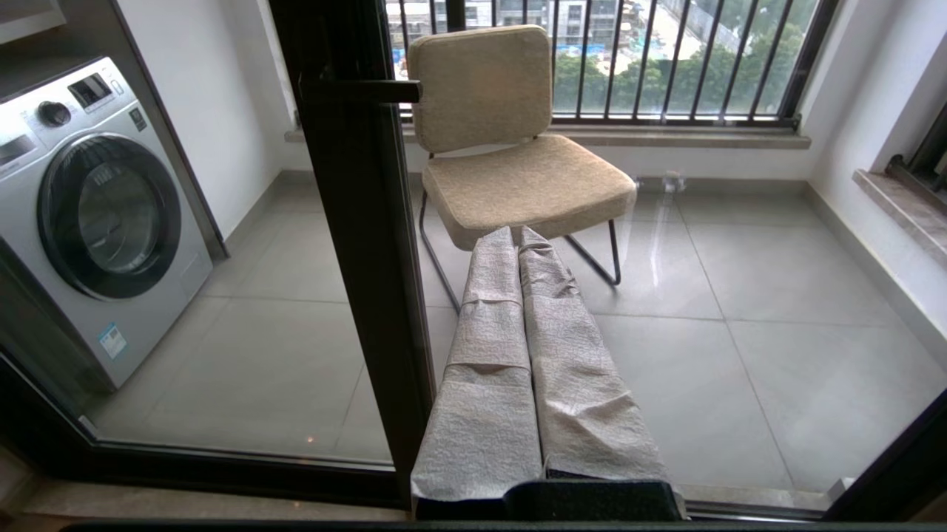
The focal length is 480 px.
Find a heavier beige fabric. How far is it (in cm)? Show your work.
Pixel: (478, 67)
Endpoints: (475, 30), (489, 143)
Span in pixels = sqrt((489 - 475)**2 + (143 - 30)**2) = 114 px
Actual span ~ 37.5 cm
Distance from the camera = focal length * actual span / span in pixels = 480 * 37.5 / 114 = 157.9 cm
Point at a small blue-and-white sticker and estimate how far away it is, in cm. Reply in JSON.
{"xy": [113, 342], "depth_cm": 138.9}
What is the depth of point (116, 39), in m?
1.401
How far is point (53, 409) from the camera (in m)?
1.134
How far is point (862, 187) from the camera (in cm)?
173.8
